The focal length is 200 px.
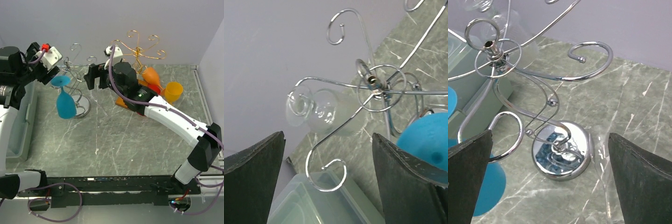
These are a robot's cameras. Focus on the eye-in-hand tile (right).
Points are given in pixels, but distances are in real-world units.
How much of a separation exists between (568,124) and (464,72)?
0.272 m

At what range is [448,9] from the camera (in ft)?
1.832

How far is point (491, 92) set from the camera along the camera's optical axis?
531 millimetres

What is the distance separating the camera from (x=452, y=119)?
442 millimetres

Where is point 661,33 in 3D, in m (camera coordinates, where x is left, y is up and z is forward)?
(-0.238, 0.184, 0.474)

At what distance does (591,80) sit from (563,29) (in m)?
0.203

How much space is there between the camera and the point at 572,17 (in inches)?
23.19

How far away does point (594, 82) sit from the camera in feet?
1.884

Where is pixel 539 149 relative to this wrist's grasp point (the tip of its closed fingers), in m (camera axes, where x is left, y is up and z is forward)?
(0.042, -0.073, 0.340)

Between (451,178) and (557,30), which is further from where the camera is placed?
(557,30)

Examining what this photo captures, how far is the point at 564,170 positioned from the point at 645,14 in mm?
398

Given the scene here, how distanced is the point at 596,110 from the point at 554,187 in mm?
217

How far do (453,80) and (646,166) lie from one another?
0.452 metres

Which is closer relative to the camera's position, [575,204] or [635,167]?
[635,167]

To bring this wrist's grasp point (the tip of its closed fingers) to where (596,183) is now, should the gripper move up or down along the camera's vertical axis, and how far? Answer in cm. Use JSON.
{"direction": "down", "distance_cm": 13.7}

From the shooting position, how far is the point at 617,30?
0.536m

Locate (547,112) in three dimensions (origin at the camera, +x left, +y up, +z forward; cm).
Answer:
(3.4, -0.2, 55.9)

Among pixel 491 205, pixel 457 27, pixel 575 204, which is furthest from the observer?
pixel 457 27

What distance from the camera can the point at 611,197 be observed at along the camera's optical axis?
0.421 m

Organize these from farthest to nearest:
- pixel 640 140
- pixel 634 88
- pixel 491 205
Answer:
pixel 634 88 > pixel 640 140 > pixel 491 205

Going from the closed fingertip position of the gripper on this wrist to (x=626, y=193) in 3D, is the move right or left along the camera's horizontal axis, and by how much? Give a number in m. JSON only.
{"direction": "right", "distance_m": 0.045}

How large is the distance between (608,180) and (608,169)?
0.024m

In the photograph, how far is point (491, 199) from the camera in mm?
277

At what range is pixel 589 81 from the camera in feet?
1.910

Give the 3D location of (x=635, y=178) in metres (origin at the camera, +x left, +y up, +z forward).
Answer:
(-0.037, -0.032, 0.099)

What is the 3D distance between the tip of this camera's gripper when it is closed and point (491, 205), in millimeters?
193

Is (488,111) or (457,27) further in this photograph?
(457,27)
